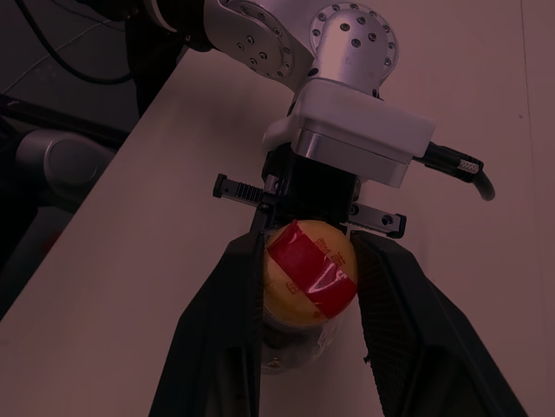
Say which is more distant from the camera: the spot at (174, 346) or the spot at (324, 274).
The spot at (324, 274)

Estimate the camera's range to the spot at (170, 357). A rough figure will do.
Approx. 6 cm

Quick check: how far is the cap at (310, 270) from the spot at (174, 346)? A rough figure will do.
Approx. 4 cm

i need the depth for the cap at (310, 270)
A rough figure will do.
Approx. 8 cm

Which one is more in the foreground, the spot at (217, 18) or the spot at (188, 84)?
The spot at (217, 18)

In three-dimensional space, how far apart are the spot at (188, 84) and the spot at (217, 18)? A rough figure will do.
Approx. 13 cm

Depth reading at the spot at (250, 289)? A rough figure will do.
Approx. 7 cm

